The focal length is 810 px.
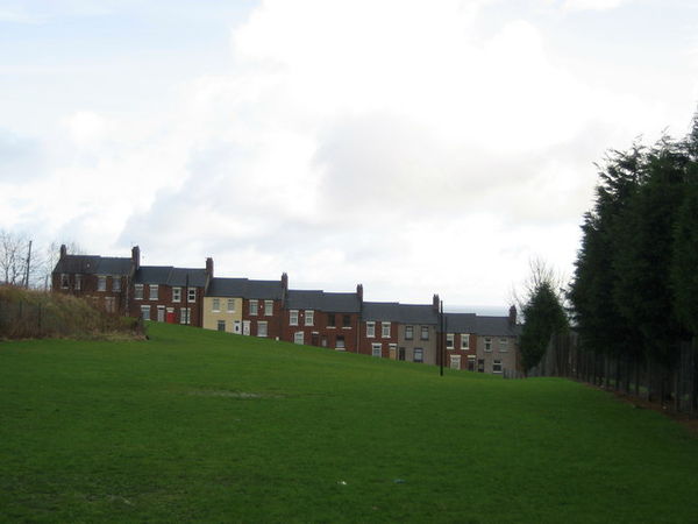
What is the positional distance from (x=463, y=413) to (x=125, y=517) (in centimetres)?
1180

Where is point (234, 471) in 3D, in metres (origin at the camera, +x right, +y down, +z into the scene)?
(-1.56, 2.85, 11.05)

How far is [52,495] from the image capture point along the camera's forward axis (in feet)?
30.3

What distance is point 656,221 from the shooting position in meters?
21.8

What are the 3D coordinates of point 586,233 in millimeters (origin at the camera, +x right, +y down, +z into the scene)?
(9003, -1079, 30625)

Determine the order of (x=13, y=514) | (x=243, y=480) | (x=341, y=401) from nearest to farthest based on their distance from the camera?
1. (x=13, y=514)
2. (x=243, y=480)
3. (x=341, y=401)

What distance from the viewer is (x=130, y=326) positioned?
4822 centimetres

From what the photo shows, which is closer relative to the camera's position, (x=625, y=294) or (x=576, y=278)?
(x=625, y=294)

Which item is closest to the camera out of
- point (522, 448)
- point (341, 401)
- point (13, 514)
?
point (13, 514)

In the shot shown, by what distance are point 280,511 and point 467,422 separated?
9163 millimetres

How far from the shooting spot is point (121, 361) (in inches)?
1220

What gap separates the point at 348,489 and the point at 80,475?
3401 millimetres

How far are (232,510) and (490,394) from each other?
57.6 ft

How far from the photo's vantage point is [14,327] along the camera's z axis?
38.7m

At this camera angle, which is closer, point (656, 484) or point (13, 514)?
point (13, 514)

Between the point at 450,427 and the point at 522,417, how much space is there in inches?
123

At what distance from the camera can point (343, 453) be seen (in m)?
12.8

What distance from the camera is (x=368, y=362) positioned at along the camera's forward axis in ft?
206

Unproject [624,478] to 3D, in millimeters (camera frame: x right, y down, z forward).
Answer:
(3984, 3125, 11719)

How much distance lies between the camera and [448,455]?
1295 cm

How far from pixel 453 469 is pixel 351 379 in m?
19.3

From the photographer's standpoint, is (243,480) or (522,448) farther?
(522,448)

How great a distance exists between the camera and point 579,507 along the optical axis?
9875mm
